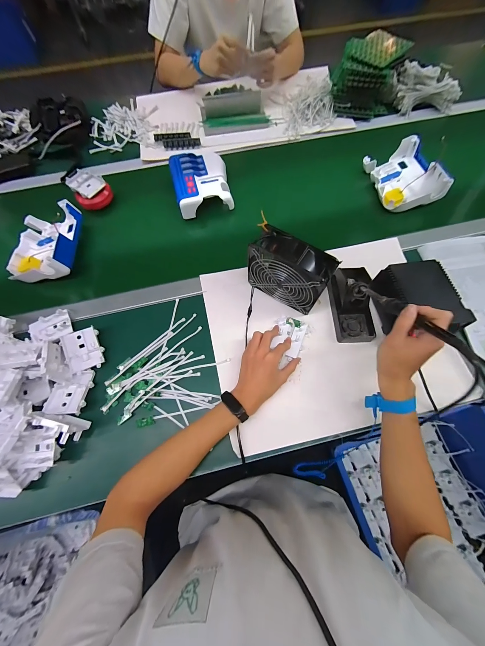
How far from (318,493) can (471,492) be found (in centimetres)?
50.5

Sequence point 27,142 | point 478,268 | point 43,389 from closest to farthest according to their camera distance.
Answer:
point 43,389
point 478,268
point 27,142

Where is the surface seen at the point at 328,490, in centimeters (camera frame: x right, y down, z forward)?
(18.7, 36.6, 53.3)

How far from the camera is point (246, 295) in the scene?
0.54 m

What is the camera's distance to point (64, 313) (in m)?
0.51

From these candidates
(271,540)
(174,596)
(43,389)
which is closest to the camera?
(174,596)

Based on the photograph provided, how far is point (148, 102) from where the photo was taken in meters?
0.81

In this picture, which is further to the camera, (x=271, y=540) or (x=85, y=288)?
(x=85, y=288)

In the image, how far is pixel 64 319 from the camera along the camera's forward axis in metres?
0.51

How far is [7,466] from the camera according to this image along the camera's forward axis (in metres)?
0.38

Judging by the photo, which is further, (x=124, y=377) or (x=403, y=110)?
(x=403, y=110)

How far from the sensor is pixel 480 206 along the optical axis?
868 mm

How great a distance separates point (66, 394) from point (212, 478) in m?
0.41

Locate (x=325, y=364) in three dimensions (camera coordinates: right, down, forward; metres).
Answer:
(0.168, 0.084, 0.494)

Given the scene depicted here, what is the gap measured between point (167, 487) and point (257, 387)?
0.662 feet

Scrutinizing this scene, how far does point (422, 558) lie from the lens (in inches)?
11.77

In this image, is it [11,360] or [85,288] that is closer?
[11,360]

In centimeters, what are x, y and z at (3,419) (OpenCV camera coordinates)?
(-40.4, 16.4, 41.3)

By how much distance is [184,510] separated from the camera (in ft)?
1.79

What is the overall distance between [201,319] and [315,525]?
1.277ft

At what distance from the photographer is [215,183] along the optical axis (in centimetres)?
60.2

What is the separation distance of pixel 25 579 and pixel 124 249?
861 millimetres

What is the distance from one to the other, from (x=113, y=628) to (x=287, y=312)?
48.6 cm
